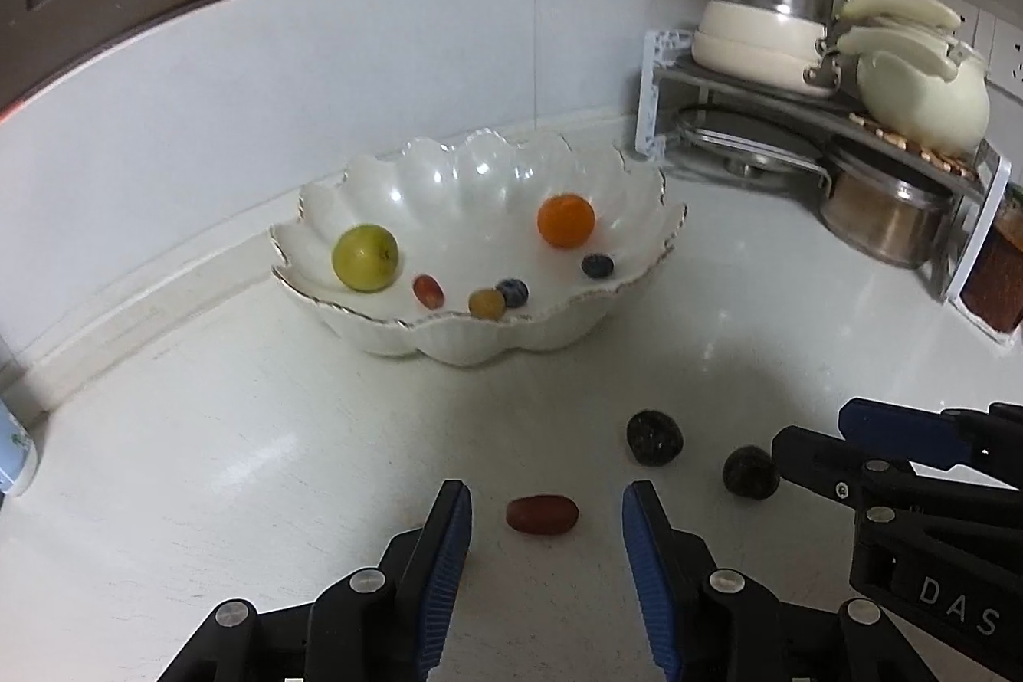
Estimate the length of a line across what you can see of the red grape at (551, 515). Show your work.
Physical size ≈ 3.3 cm
Edges: (506, 515), (578, 515)
Apparent size = 578 - 506 = 72 px
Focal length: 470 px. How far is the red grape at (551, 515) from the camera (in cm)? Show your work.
Depth = focal length * physical size / apparent size = 470 * 3.3 / 72 = 21.5 cm
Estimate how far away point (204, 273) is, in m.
0.316
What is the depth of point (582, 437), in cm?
24.8
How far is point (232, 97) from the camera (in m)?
0.260
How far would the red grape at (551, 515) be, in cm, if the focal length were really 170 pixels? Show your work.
Depth = focal length * physical size / apparent size = 170 * 3.3 / 72 = 7.8 cm
